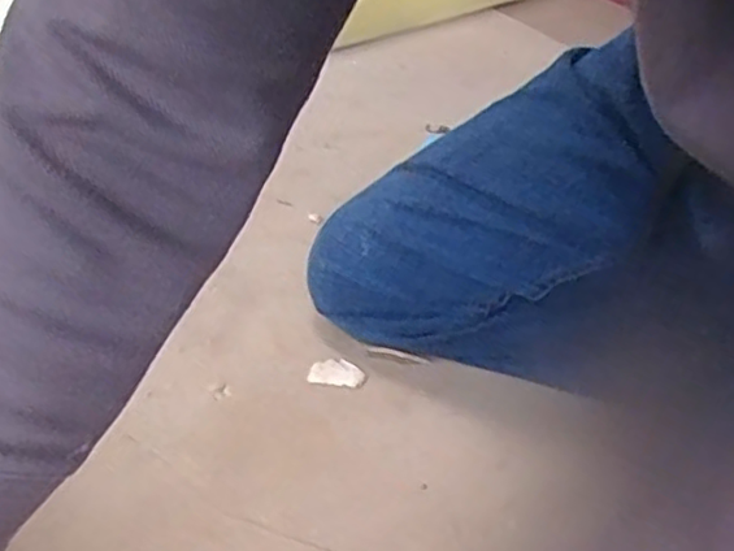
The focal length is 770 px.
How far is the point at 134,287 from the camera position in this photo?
0.26 metres

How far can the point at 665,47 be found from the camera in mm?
286

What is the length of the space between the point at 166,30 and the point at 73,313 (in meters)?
0.10

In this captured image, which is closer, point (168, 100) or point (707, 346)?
point (168, 100)

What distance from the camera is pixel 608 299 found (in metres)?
0.54

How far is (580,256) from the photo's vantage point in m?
0.55

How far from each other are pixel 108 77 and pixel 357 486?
1.284 feet

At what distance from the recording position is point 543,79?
60.2 centimetres

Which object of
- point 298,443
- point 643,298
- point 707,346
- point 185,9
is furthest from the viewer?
point 298,443

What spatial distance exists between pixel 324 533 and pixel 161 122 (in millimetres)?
360

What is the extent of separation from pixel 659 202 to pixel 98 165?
0.40 m

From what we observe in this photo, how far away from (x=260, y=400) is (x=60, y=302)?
0.37m

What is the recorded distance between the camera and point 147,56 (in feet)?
0.77

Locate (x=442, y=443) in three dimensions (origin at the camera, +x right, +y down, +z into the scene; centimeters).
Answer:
(5.7, 12.8, 59.0)

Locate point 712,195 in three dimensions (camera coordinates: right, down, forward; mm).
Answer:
(212, -49, 487)

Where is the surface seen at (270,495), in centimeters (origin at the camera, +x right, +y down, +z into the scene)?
(-6.8, 15.5, 53.9)

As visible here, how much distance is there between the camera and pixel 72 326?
25.3cm

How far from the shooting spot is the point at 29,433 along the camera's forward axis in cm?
25.5

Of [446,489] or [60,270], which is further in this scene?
[446,489]

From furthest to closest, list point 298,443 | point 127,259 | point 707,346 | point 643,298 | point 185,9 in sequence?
point 298,443 → point 643,298 → point 707,346 → point 127,259 → point 185,9

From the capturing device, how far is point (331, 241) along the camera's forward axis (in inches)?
25.00

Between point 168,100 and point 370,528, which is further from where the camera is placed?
point 370,528

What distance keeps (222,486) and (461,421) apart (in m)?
0.19
